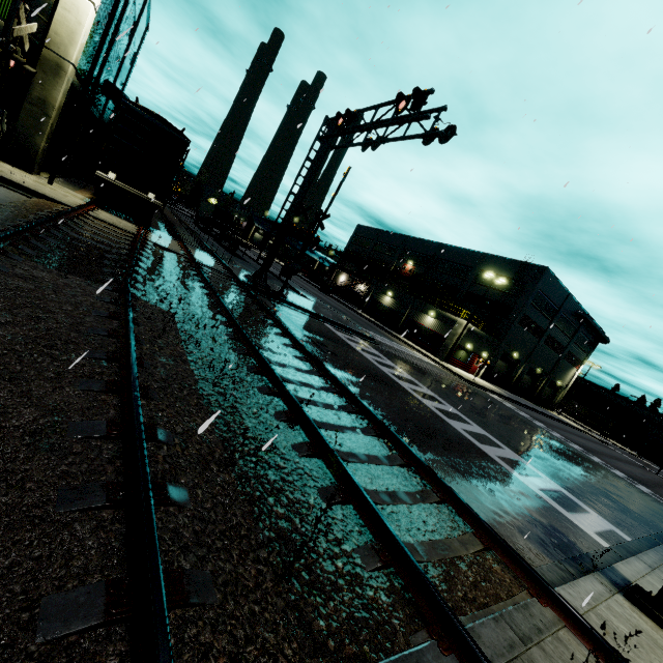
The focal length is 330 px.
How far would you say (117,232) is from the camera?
12531 millimetres

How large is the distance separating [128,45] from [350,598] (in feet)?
122

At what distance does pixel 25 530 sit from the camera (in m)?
2.05

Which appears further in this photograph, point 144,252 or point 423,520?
point 144,252

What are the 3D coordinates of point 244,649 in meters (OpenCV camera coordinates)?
(-0.54, 1.98, 2.07)

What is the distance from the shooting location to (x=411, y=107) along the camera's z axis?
1051 centimetres

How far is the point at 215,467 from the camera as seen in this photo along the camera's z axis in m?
3.54

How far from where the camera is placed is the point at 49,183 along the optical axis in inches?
570

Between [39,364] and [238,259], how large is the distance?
101ft

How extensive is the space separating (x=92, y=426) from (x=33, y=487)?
79 centimetres

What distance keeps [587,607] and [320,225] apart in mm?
16628

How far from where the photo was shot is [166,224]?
80.2ft

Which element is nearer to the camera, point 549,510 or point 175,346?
point 175,346

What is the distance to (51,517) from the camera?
7.22 feet

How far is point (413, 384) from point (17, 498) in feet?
46.2

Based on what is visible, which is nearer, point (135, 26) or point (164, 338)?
point (164, 338)

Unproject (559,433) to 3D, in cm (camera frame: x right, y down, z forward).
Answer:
(1961, 876, 2845)

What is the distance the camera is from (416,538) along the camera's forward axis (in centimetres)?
402

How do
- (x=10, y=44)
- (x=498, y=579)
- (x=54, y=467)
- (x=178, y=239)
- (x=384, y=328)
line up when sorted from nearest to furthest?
(x=54, y=467), (x=498, y=579), (x=10, y=44), (x=178, y=239), (x=384, y=328)

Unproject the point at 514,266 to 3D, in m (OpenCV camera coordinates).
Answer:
(22.72, -8.04, 41.19)

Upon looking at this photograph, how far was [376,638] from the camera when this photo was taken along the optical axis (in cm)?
256

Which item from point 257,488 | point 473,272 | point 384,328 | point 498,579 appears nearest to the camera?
point 257,488

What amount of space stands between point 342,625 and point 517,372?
48689mm
